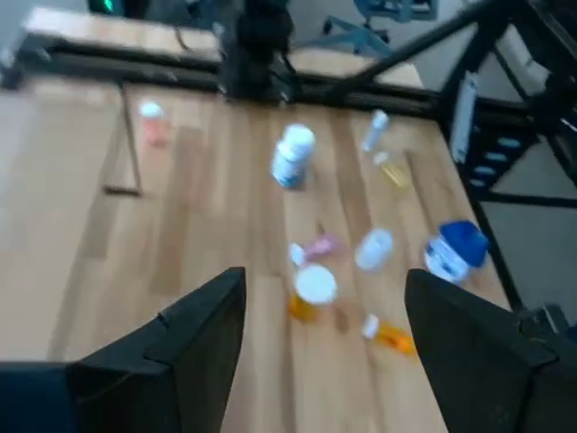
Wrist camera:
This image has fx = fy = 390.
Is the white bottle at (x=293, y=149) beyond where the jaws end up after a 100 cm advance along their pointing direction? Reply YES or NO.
NO.
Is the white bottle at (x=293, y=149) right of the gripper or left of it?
Left.
